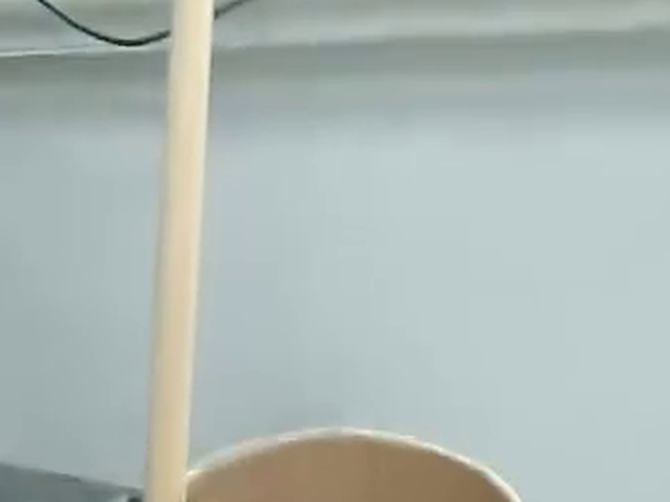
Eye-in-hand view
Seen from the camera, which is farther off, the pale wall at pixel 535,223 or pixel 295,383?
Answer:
pixel 295,383
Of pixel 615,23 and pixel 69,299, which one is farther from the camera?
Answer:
pixel 69,299
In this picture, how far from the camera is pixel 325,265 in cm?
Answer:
44.1
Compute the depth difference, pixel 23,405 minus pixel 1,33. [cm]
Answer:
11.1
